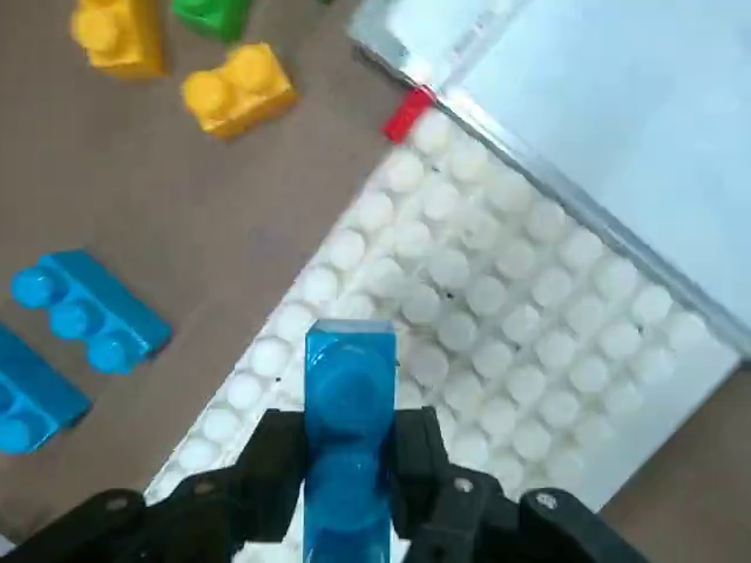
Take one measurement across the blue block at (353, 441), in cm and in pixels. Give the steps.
Real size ≈ 2.1 cm
Edge pixels: (309, 440), (383, 442)
Apparent size = sqrt((383 - 309)^2 + (442 - 440)^2) = 74 px
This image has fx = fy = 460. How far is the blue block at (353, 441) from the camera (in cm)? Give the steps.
Distance from the camera = focal length * real size / apparent size = 460 * 2.1 / 74 = 13.1 cm
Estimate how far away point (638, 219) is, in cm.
30.7
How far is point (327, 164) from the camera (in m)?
0.330
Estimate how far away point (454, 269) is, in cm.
30.5
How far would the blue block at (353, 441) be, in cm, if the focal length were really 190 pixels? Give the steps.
Distance from the camera = focal length * real size / apparent size = 190 * 2.1 / 74 = 5.4 cm
